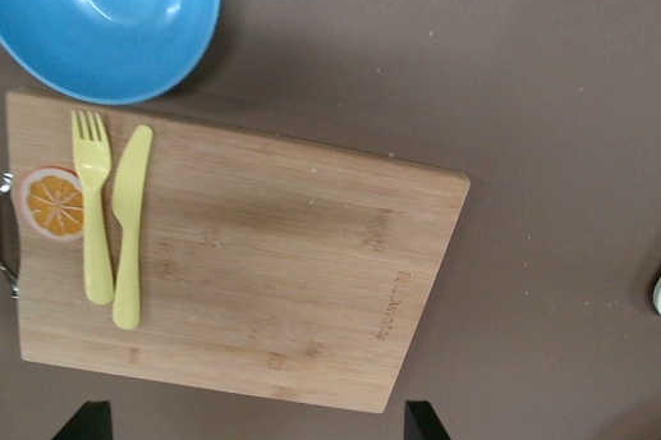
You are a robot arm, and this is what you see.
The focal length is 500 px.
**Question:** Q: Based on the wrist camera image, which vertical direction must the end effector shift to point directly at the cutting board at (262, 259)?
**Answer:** Up.

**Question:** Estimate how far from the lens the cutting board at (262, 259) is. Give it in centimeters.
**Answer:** Roughly 39 centimetres.

